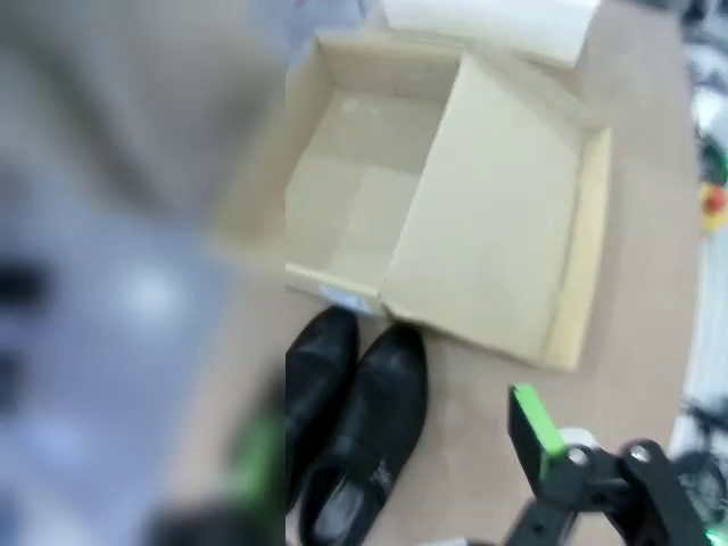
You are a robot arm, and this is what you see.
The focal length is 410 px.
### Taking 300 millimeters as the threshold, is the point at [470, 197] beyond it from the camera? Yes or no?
Yes

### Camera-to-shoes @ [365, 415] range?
397 millimeters from the camera.

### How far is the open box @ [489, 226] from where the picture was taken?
I'd estimate 414 millimeters.

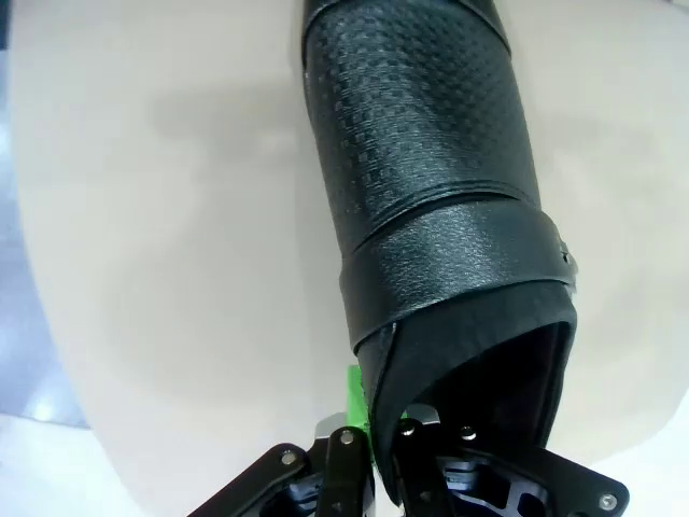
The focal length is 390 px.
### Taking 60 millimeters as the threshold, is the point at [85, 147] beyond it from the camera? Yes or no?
Yes

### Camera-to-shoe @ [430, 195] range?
100 millimeters from the camera.

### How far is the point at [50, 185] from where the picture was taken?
I'd estimate 151 millimeters.

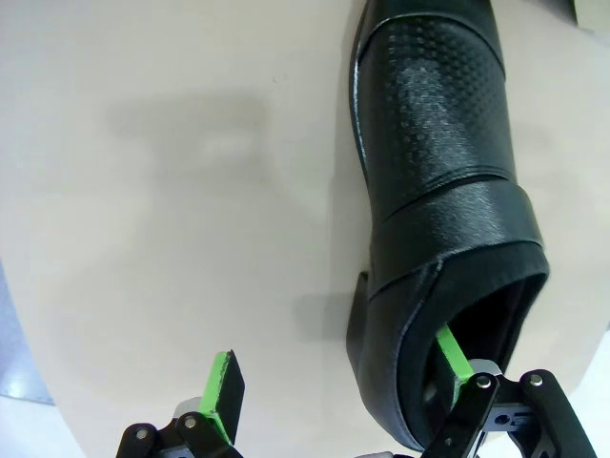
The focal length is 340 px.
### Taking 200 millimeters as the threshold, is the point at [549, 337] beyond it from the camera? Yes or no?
Yes

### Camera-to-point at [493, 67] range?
131 millimeters from the camera.

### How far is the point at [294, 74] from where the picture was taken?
I'd estimate 152 millimeters.

